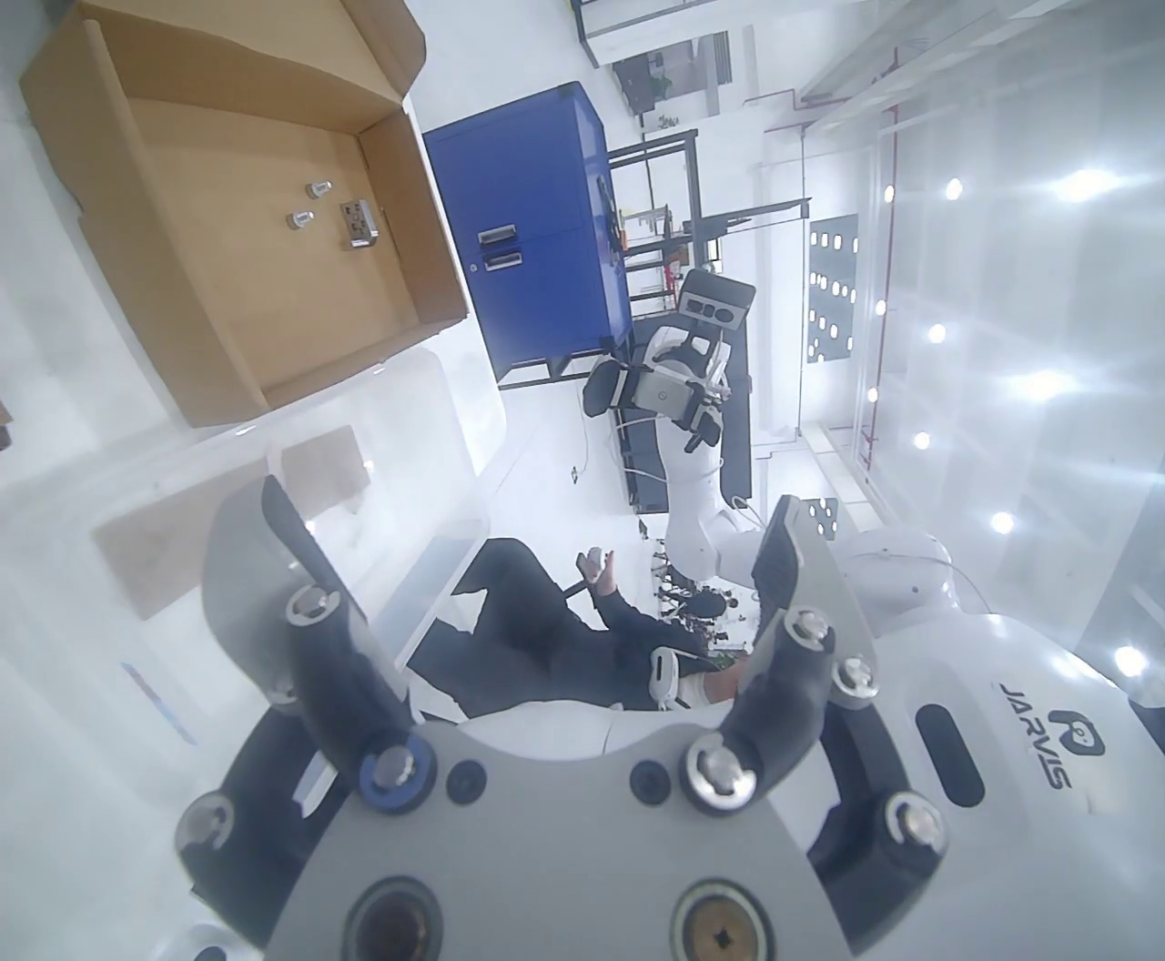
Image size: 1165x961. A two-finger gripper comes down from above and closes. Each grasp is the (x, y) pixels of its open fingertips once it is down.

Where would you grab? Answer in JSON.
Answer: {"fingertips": [[348, 183], [360, 273]]}

